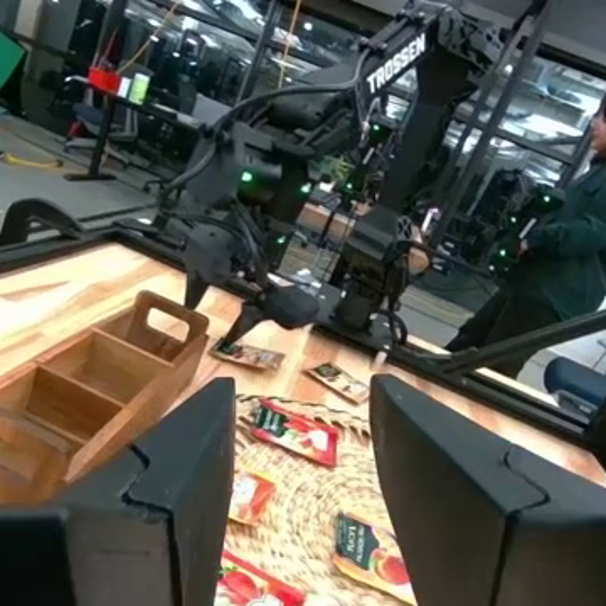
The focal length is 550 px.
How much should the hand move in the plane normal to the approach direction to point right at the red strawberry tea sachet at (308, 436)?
Right 34 mm / down 208 mm
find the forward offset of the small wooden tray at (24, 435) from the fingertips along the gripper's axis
About 130 mm
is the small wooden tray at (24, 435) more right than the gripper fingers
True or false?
False
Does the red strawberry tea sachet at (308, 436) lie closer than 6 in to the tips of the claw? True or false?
False
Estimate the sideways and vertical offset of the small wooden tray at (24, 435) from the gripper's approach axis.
Left 123 mm / down 92 mm
